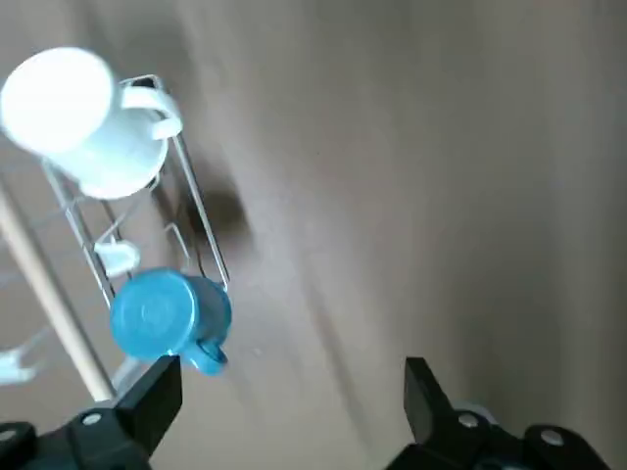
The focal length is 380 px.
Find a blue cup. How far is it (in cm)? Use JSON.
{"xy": [169, 314], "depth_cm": 26.7}
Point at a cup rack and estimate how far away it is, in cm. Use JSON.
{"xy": [199, 211], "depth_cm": 39.8}
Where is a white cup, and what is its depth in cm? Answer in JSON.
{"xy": [93, 122], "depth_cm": 21.1}
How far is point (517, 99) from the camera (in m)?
0.384
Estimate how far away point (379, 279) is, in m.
0.441
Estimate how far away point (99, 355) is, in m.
0.443
